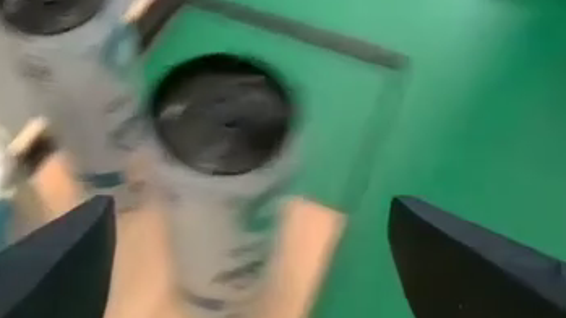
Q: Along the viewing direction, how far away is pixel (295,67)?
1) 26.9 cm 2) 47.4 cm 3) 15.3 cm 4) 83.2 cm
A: 2)
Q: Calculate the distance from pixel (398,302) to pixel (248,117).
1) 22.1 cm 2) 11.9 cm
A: 1)
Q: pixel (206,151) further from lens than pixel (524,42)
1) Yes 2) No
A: 2)
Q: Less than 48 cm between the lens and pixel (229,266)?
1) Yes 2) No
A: 1)
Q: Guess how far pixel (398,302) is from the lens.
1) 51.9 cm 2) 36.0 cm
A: 2)
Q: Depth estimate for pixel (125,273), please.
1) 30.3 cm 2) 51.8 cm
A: 1)
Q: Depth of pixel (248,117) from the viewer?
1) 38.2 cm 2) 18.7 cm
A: 2)
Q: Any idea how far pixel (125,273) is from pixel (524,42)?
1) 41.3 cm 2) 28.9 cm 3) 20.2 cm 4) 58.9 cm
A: 1)
